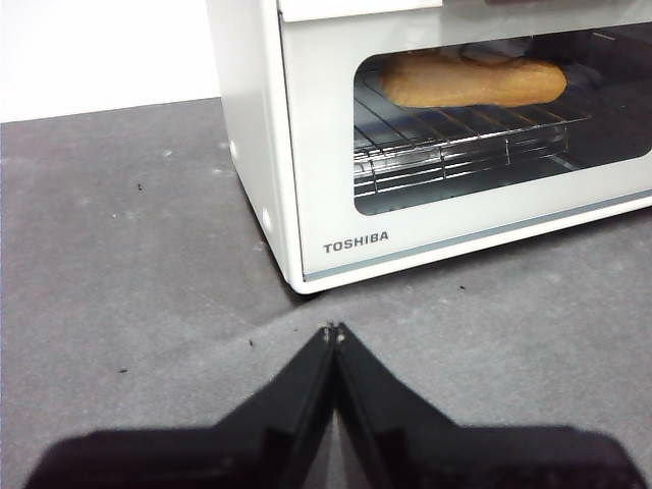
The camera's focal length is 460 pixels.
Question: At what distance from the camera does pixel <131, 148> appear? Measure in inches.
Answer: 20.5 in.

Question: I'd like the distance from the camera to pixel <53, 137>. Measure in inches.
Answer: 21.9 in.

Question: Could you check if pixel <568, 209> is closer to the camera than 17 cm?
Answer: No.

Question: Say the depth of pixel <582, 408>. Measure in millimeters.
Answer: 231 mm.

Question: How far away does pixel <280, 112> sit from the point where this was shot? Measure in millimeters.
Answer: 208 mm.

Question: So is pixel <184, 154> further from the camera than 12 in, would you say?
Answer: Yes.

